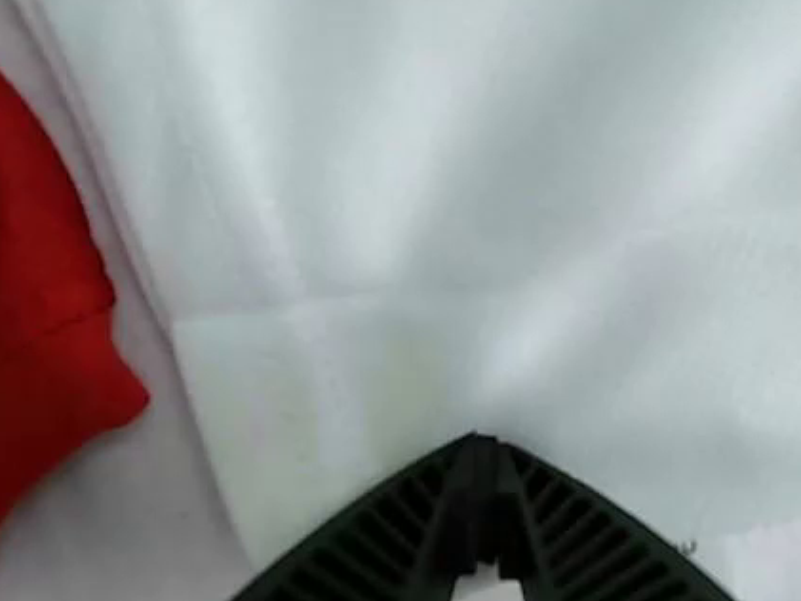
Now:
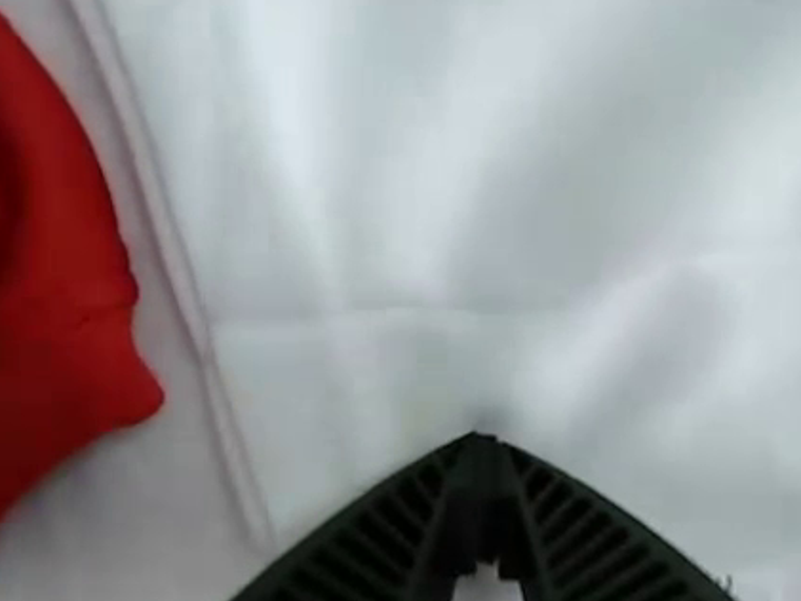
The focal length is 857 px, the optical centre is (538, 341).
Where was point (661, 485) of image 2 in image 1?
[638, 456]
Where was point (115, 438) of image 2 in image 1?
[102, 441]
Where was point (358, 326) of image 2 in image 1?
[328, 316]
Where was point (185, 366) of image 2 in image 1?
[164, 366]
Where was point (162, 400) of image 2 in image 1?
[148, 400]
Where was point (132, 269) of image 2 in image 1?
[107, 272]
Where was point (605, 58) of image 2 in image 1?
[548, 34]
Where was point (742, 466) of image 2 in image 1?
[717, 432]
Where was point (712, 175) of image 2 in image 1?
[664, 144]
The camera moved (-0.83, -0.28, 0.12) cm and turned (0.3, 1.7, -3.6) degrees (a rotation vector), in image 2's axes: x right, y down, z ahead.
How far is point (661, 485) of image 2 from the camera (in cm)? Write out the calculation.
In image 1: (638, 456)
Lens distortion: small
Corrected for the turn = (638, 456) rotated by (-0.3, -1.7, 3.6) degrees = (605, 465)
Shift in x = 605 - 661 = -56 px
Pixels from centre = 605 - 538 = 67 px
Depth = (focal length · move right - pixels from centre · move ahead) / shift = (857 · (-0.83) - 67 · 0.12) / (-56) = (-711.31 - 8.04) / (-56) = -719.35 / (-56) = 12.8 cm
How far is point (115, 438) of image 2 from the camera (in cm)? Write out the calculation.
In image 1: (102, 441)
Lens distortion: small
Corrected for the turn = (102, 441) rotated by (-0.3, -1.7, 3.6) degrees = (64, 418)
Shift in x = 64 - 115 = -51 px
Pixels from centre = 64 - 538 = -474 px
Depth = (focal length · move right - pixels from centre · move ahead) / shift = (857 · (-0.83) - (-474) · 0.12) / (-51) = (-711.31 - (-56.88)) / (-51) = -654.43 / (-51) = 12.8 cm
